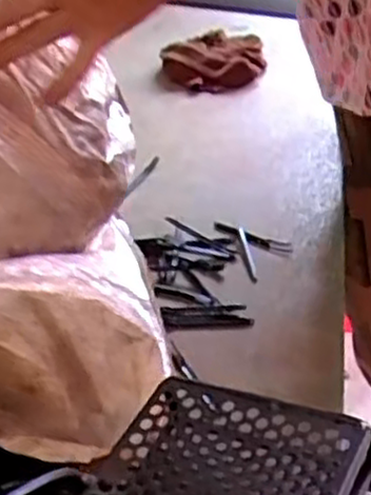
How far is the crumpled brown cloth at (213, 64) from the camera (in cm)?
107.0
